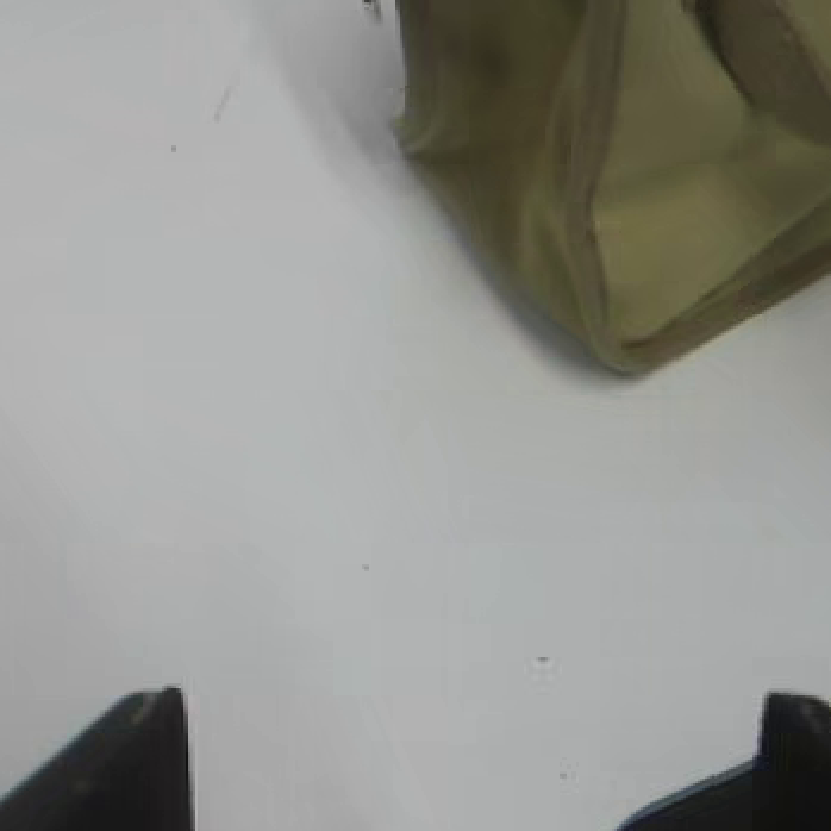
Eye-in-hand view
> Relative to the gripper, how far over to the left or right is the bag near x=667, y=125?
right: 6.0 centimeters
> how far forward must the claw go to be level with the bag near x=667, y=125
25.3 centimeters
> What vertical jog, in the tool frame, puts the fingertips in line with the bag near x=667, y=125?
up: 4.3 centimeters
